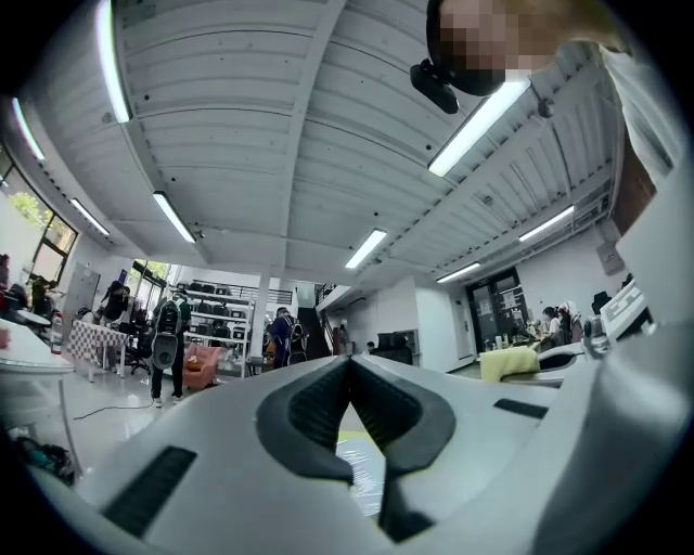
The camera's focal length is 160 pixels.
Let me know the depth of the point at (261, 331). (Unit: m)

approximately 3.29 metres

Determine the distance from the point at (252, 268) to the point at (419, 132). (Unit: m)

approximately 4.08 metres

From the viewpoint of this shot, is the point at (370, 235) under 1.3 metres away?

nope

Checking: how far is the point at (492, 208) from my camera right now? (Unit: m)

approximately 2.04 metres

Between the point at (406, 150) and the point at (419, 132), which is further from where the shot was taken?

the point at (406, 150)

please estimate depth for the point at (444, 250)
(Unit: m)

approximately 3.31 metres

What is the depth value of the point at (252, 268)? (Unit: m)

approximately 3.69 metres

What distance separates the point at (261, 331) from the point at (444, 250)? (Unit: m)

approximately 4.39 metres

